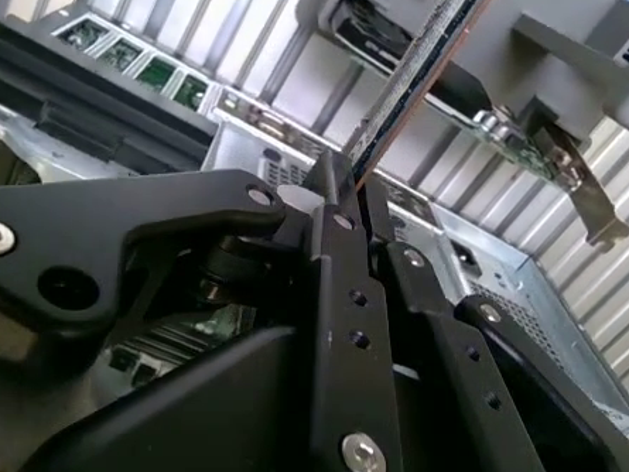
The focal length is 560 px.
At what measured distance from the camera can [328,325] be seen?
0.083m

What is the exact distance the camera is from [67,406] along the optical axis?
0.219ft

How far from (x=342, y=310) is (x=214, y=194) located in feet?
0.107

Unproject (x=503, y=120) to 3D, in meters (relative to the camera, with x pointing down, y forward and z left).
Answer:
(-0.063, 0.300, -0.103)

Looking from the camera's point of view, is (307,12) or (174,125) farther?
(307,12)

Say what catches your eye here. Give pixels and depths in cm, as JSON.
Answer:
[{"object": "ram", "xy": [428, 58], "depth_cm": 13.3}]

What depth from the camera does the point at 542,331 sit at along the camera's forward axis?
0.349 meters

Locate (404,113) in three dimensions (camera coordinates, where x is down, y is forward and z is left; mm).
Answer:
(-30, 137, -22)

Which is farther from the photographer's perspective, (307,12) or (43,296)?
(307,12)

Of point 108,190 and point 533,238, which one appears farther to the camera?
point 533,238

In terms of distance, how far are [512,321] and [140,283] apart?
0.245ft

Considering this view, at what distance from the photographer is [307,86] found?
0.345 m

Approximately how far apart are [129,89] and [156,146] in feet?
0.083

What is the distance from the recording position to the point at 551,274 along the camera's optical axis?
0.432 meters

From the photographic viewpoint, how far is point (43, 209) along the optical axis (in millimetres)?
76

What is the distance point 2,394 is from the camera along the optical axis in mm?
65

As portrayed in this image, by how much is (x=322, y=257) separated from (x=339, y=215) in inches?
0.88

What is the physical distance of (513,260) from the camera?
1.350 ft
